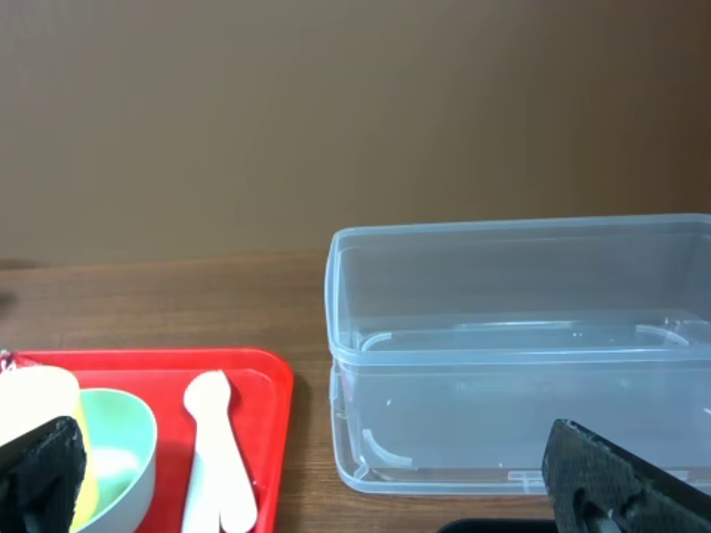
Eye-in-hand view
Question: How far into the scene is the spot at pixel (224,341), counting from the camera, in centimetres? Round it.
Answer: 45 centimetres

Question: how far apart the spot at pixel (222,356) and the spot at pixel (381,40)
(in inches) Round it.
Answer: 14 inches

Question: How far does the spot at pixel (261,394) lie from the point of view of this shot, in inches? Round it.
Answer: 15 inches

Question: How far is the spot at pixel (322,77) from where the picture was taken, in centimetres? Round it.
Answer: 53 centimetres

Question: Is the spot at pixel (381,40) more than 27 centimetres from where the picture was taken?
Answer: yes

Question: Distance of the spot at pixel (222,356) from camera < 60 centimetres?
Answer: yes

